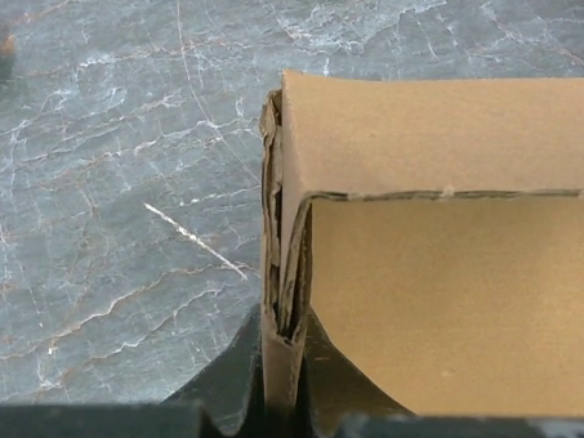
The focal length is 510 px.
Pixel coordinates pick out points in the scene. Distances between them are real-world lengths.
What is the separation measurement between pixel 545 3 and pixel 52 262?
0.32 m

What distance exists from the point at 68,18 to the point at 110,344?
19.6 centimetres

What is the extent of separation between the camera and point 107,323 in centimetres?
24.6

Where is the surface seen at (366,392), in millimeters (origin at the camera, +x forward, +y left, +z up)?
(82, -12, -29)

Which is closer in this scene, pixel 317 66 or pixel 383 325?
pixel 383 325

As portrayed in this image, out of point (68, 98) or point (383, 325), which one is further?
point (68, 98)

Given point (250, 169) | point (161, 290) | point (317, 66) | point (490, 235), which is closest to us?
point (490, 235)

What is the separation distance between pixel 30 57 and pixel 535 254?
0.939 ft

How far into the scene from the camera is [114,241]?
0.26m

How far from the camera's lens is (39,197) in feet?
0.88

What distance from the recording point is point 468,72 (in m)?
0.29

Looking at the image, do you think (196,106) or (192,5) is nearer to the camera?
(196,106)

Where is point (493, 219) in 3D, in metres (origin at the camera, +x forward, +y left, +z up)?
(0.181, -0.072, 0.000)

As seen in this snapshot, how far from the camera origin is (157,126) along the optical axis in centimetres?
28.2

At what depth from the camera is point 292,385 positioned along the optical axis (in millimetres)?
87

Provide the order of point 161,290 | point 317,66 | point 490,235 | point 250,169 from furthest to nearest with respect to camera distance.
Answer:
point 317,66 → point 250,169 → point 161,290 → point 490,235

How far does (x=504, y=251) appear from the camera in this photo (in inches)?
7.24

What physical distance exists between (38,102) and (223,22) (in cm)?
11.6

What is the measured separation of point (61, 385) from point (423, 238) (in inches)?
7.18

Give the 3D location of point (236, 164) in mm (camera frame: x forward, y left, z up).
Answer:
(274, 30, 29)

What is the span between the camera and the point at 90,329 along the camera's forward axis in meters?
0.24

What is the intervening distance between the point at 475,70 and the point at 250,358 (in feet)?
0.83

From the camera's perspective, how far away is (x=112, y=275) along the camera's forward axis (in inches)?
10.00
